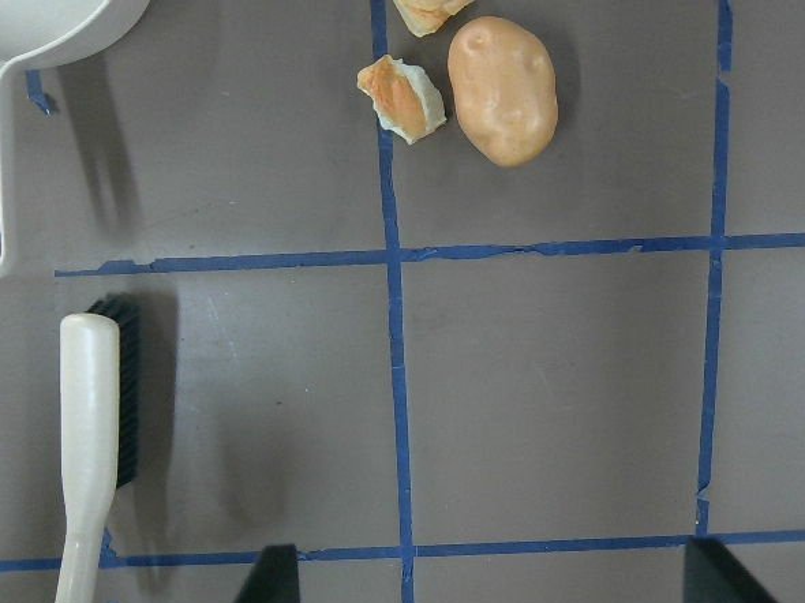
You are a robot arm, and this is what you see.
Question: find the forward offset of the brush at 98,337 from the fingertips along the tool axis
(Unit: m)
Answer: 0.281

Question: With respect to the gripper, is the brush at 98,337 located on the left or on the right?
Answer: left

